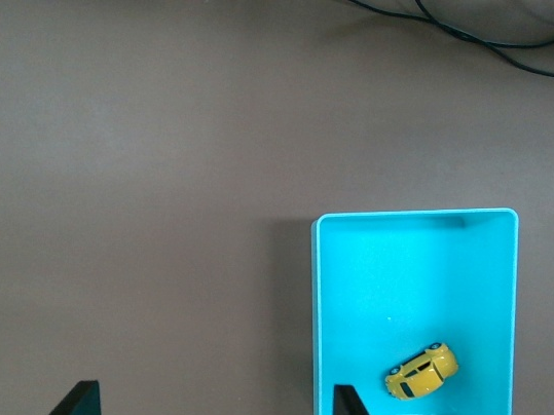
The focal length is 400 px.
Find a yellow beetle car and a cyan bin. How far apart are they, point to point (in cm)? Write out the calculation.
Yellow beetle car: at (420, 373), depth ≈ 55.6 cm
Cyan bin: at (317, 329), depth ≈ 50.6 cm
Gap across the image ≈ 17.2 cm
Depth gap = 55.6 - 50.6 = 5.0 cm
Distance = √(gap across the image² + depth gap²) = √(17.2² + 5.0²) = 17.9 cm
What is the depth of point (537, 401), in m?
0.594
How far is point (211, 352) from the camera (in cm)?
59.0
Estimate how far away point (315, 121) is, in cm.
56.0
